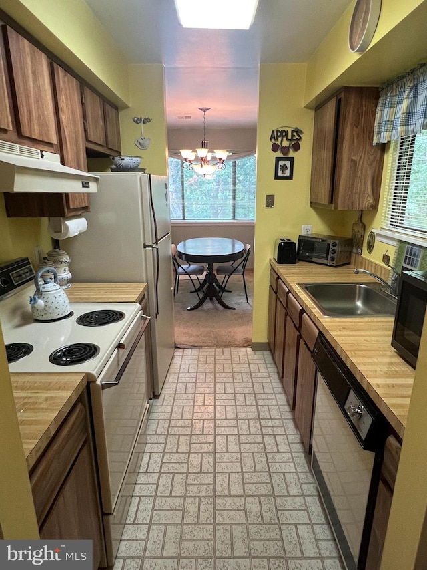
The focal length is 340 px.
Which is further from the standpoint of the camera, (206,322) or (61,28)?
(206,322)

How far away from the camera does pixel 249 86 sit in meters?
3.41

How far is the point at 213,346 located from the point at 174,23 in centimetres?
257

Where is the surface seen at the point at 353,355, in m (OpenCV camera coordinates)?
(0.53, 0.27, 1.27)

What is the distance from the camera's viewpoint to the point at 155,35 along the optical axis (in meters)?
2.13

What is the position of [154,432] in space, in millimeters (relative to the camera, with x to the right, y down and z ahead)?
(-384, 959, 2182)

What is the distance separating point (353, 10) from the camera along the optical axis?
1.74 metres

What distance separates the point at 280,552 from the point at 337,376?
0.83 metres

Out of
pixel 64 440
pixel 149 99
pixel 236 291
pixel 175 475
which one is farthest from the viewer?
pixel 236 291

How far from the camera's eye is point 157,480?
1822mm

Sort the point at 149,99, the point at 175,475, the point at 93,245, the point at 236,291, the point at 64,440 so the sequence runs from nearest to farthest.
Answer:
the point at 64,440, the point at 175,475, the point at 93,245, the point at 149,99, the point at 236,291

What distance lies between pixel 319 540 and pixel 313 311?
1.03 meters

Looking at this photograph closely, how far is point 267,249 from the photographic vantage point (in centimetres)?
301

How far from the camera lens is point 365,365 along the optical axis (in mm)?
1202

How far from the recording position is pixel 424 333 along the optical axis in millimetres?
684

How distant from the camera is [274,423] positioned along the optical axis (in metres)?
2.25

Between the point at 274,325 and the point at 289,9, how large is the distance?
6.91 ft

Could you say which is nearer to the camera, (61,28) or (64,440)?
(64,440)

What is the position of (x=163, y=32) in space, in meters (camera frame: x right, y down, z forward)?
(-0.31, -1.57, 2.08)

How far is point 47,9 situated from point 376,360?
192 cm

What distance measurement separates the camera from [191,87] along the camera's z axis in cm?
341

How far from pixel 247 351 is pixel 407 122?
220cm
